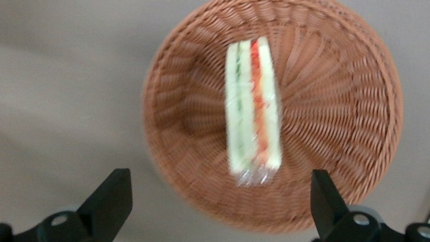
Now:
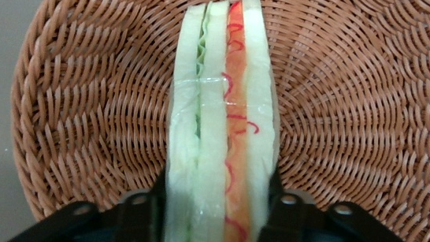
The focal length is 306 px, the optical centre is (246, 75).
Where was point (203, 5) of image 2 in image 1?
[237, 43]
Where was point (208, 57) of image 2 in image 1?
[242, 72]
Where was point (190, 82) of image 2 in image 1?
[235, 85]
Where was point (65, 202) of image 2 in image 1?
[169, 154]
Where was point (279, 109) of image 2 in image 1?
[281, 96]
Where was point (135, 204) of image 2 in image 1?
on the gripper
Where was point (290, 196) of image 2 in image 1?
on the gripper
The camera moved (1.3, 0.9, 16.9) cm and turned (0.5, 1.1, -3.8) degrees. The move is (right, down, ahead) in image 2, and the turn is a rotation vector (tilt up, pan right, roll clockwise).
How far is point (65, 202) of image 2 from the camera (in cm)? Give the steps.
Same point in image 1: (169, 154)
Lens distortion: small
Without the rotation = (169, 154) rotated by (-0.5, -1.1, 3.8) degrees = (157, 152)
Shift in x = 157 - 65 = 92 px
Pixels from centre = 157 - 246 = -89 px
Depth = (focal length * move right - pixels from centre * move ahead) / shift = (306 * 1.3 - (-89) * 16.9) / 92 = (397.8 - (-1504.1)) / 92 = 1901.9 / 92 = 20.7 cm
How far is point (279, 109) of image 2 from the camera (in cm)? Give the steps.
Same point in image 1: (281, 96)
Lens distortion: small
Without the rotation = (281, 96) rotated by (-0.5, -1.1, 3.8) degrees = (274, 101)
Shift in y = 101 - 109 = -8 px, too small to triangulate
Depth ≈ 22.3 cm
